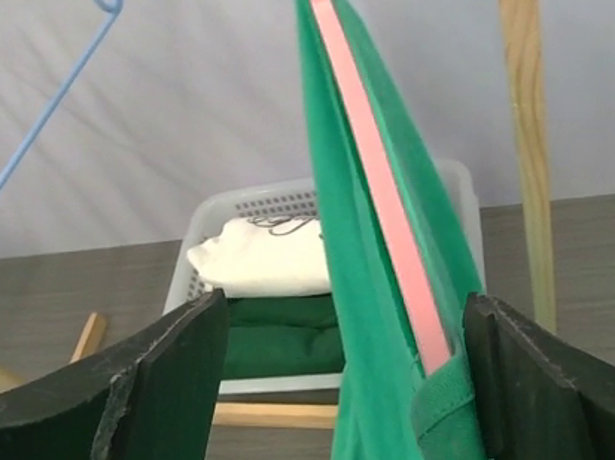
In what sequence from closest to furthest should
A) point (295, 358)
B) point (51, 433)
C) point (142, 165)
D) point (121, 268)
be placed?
point (51, 433) < point (295, 358) < point (142, 165) < point (121, 268)

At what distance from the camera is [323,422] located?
0.609 metres

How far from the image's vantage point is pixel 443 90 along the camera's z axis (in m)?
0.584

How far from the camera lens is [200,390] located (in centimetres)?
12.5

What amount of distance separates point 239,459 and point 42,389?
607 millimetres

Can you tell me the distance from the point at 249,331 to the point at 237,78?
0.268 metres

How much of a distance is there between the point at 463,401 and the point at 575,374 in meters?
0.035

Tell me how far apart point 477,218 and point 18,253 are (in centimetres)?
76.3

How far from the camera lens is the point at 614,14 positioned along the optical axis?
1.589 ft

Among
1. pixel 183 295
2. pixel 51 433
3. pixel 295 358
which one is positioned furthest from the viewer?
pixel 183 295

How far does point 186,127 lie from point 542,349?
632 mm

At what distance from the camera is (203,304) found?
0.431 feet

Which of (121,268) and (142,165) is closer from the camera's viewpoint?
(142,165)

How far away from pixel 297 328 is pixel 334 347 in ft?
0.167

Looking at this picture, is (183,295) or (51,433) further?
(183,295)

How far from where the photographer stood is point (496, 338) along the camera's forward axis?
0.114 m

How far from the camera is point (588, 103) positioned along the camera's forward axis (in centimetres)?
56.5

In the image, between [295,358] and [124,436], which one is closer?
[124,436]

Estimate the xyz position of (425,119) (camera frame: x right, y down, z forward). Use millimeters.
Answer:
(127, -118, 620)

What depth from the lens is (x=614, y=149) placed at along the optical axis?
0.609 meters

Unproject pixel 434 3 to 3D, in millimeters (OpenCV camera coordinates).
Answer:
(112, -201, 510)

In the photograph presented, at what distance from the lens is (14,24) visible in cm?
60.8

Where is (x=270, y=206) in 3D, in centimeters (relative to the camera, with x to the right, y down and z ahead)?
(-4.5, -2.9, 73.5)
